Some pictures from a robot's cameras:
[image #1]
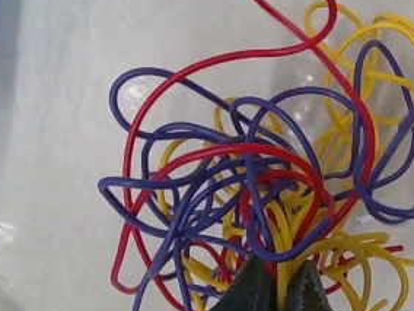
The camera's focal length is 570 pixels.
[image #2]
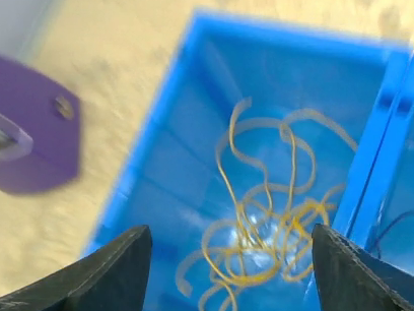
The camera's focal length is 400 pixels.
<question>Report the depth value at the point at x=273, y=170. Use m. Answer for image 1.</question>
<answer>0.15 meters.</answer>
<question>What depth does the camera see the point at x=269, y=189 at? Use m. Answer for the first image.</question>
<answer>0.15 meters.</answer>
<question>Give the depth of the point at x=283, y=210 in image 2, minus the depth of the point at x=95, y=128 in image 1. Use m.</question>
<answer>0.09 meters.</answer>
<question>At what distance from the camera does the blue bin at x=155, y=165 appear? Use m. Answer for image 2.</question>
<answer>0.29 meters.</answer>
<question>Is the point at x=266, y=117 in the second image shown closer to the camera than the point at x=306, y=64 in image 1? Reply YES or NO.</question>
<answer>NO.</answer>
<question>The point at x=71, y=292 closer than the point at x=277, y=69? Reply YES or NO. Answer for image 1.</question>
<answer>NO.</answer>
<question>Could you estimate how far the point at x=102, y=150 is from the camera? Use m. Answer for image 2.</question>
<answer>0.43 meters.</answer>
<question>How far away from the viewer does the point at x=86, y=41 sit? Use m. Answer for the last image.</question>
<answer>0.49 meters.</answer>
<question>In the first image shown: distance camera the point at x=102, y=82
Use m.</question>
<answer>0.24 meters.</answer>
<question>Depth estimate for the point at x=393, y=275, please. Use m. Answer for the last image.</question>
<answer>0.09 meters.</answer>
